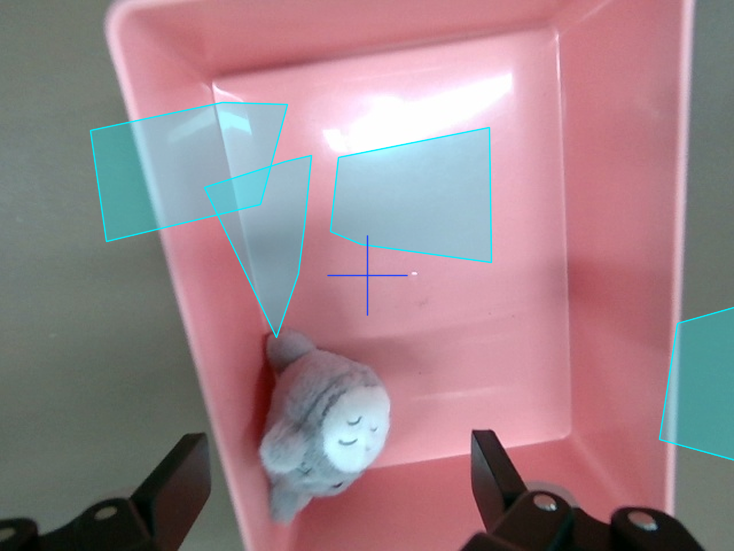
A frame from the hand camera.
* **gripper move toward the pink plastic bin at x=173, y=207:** 8.3 cm left, 8.7 cm up, 6.0 cm forward.
